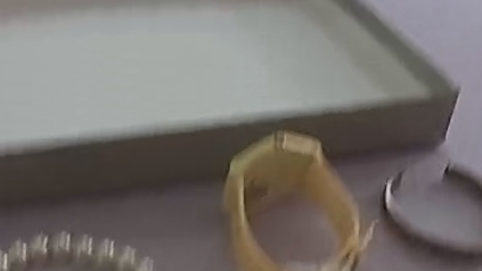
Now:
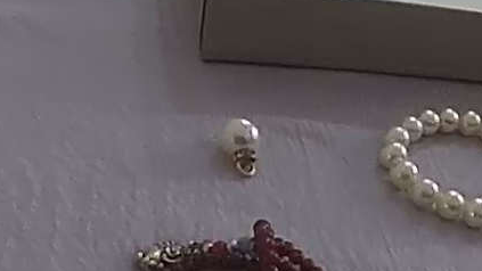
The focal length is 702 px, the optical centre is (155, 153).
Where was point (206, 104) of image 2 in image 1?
out of view
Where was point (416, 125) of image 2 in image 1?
[4, 262]
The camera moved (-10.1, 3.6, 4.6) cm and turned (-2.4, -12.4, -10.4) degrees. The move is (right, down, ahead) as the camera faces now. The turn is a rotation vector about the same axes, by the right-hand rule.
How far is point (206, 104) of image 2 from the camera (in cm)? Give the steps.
Same point in image 1: out of view, so can't triangulate
Depth ~ 25.0 cm
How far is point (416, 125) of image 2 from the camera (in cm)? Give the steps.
Same point in image 1: (4, 262)
Lens distortion: too large to triangulate
Depth ~ 23.9 cm
